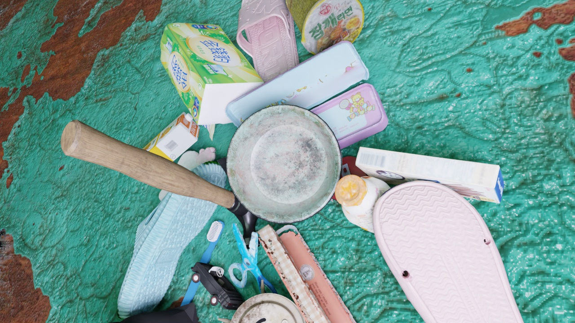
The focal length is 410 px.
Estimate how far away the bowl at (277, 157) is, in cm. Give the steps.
Edges: (283, 105), (283, 223)
True size ≈ 16.1 cm
Size in pixels = 223 − 105 = 118 px
Distance = focal length × true size ÷ size in pixels = 410 × 16.1 ÷ 118 = 55.9 cm
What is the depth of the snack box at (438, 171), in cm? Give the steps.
Edges: (356, 159), (503, 185)
True size ≈ 17.2 cm
Size in pixels = √((503 − 356)² + (185 − 159)²) = 149 px
Distance = focal length × true size ÷ size in pixels = 410 × 17.2 ÷ 149 = 47.3 cm
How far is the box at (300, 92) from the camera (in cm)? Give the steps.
Edges: (235, 125), (361, 58)
True size ≈ 20.7 cm
Size in pixels = √((361 − 235)² + (125 − 58)²) = 143 px
Distance = focal length × true size ÷ size in pixels = 410 × 20.7 ÷ 143 = 59.3 cm
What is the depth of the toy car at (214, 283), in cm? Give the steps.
Edges: (196, 262), (237, 308)
True size ≈ 8.9 cm
Size in pixels = √((237 − 196)² + (308 − 262)²) = 62 px
Distance = focal length × true size ÷ size in pixels = 410 × 8.9 ÷ 62 = 58.9 cm
